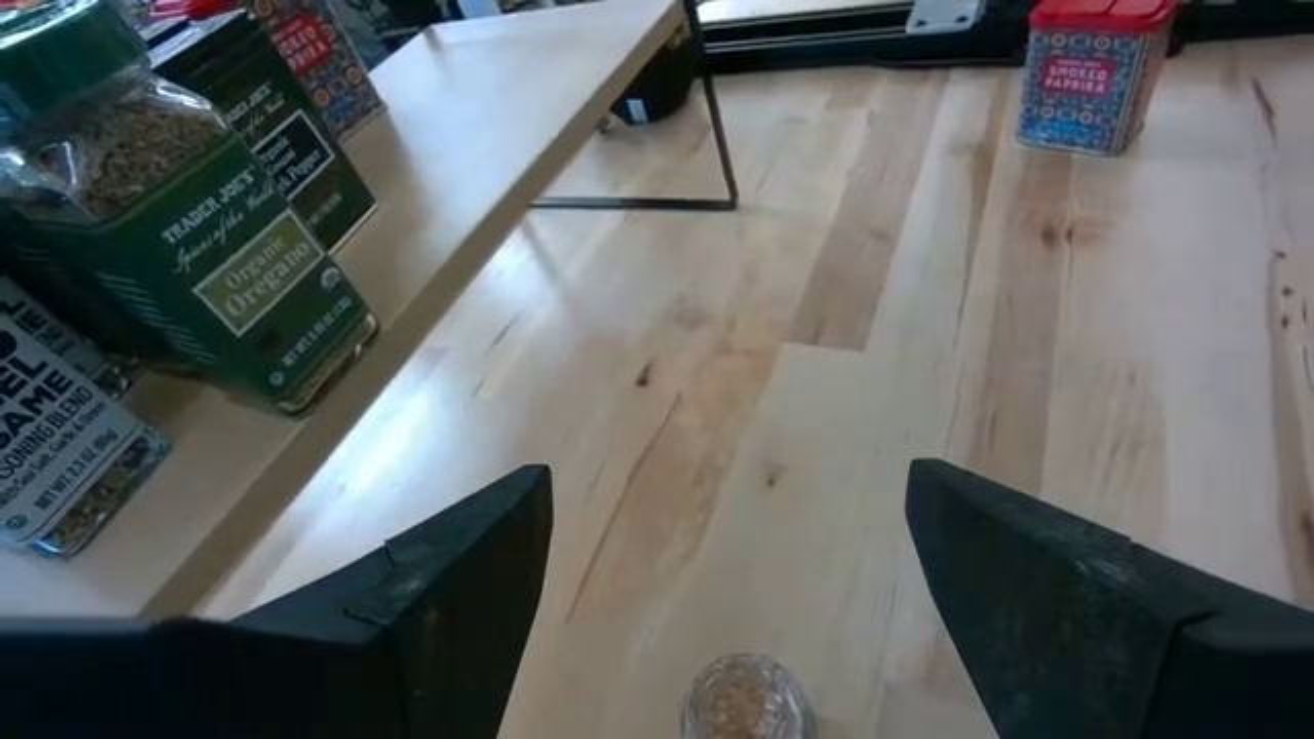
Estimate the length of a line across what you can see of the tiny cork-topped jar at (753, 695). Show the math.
True size ≈ 3.6 cm
Opposite edges: (686, 695), (803, 695)
Apparent size = 803 − 686 = 117 px
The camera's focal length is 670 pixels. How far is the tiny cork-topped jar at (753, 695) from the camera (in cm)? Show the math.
Depth = focal length × true size ÷ apparent size = 670 × 3.6 ÷ 117 = 20.6 cm
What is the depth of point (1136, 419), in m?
0.287
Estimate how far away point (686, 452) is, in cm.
33.9
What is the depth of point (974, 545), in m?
0.086
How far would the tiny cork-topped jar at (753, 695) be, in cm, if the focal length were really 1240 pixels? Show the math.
Depth = focal length × true size ÷ apparent size = 1240 × 3.6 ÷ 117 = 38.2 cm
